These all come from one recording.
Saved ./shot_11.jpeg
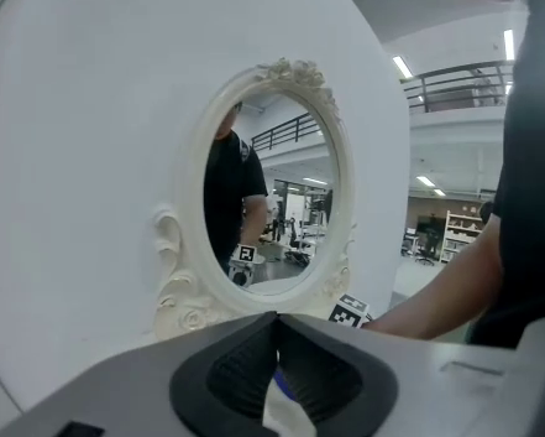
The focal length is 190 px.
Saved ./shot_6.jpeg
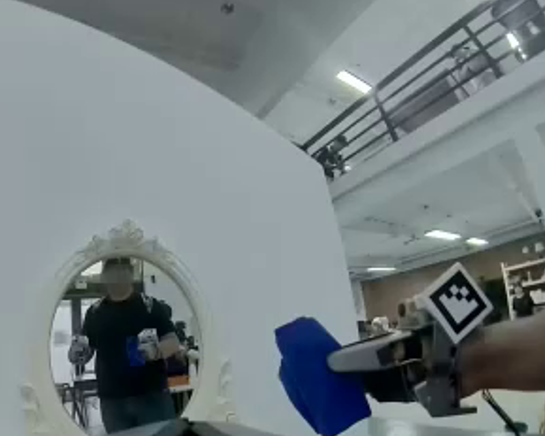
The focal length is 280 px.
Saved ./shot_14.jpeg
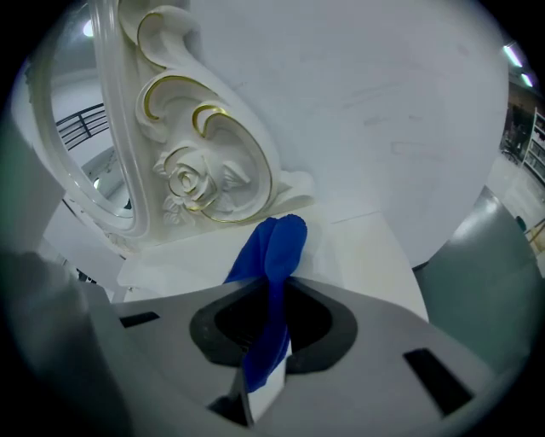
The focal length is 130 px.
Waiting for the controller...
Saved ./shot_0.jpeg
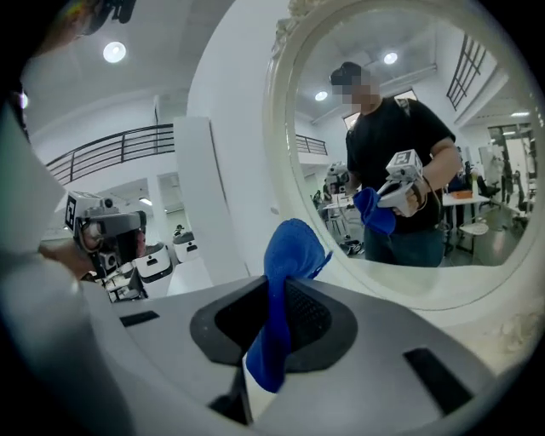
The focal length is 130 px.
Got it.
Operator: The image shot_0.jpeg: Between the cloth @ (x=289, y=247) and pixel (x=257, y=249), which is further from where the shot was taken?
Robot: Pixel (x=257, y=249)
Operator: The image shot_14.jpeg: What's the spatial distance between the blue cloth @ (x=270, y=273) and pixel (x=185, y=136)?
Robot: Approx. 15.3 centimetres
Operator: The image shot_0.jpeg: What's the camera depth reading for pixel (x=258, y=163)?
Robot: Approx. 39.7 centimetres
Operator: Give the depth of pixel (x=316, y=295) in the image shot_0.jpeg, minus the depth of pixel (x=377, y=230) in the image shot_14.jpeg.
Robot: -13.1 centimetres
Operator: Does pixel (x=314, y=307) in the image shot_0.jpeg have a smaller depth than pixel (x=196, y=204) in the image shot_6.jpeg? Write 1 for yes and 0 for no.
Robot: 1
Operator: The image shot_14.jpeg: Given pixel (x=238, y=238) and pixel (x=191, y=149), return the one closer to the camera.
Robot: Pixel (x=191, y=149)
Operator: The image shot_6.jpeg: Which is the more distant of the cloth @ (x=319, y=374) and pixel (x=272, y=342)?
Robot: Pixel (x=272, y=342)
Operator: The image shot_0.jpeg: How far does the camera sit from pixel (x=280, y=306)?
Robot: Approx. 9.5 centimetres
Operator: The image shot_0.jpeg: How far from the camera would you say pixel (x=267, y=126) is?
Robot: Approx. 25.5 centimetres
